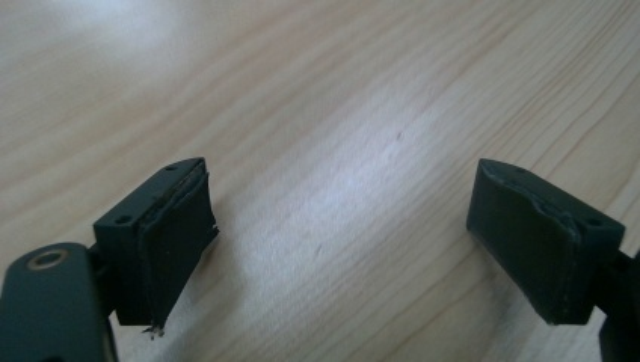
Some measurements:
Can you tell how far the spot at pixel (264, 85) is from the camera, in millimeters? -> About 129 mm from the camera.
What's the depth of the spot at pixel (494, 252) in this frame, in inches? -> Roughly 3.2 in.
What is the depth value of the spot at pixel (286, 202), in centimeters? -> 10.8 cm.
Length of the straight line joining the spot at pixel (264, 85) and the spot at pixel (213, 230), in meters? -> 0.060 m or so.
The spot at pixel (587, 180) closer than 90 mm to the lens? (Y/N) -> N
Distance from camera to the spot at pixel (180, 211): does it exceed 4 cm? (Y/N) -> Y
